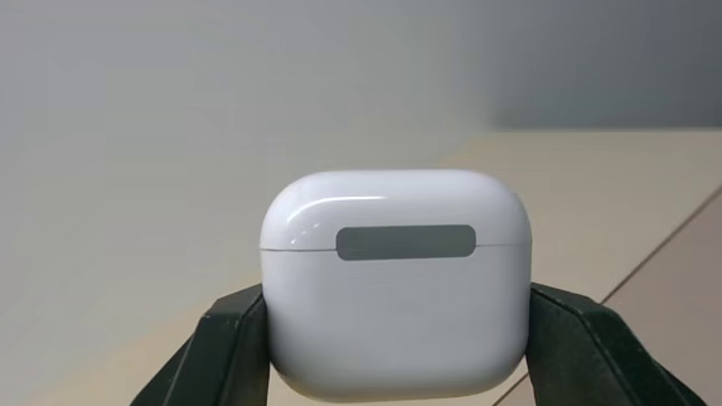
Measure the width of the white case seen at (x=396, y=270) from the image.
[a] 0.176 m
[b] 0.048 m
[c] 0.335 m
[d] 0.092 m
b
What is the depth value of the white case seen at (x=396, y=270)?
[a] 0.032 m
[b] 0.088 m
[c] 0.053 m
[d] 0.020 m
b
